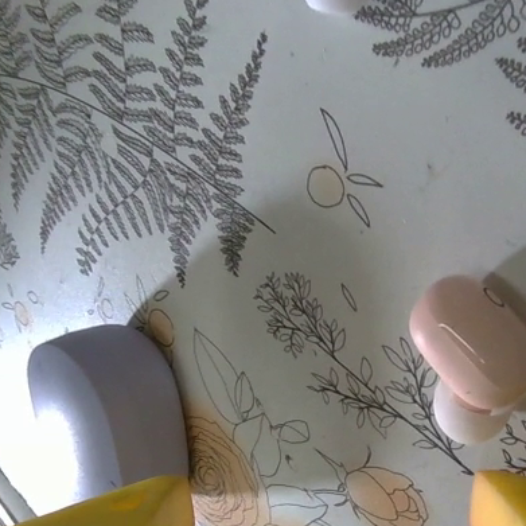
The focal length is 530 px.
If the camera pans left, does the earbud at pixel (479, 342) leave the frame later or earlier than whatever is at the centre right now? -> earlier
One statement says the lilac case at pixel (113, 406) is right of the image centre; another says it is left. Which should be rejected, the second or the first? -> the first
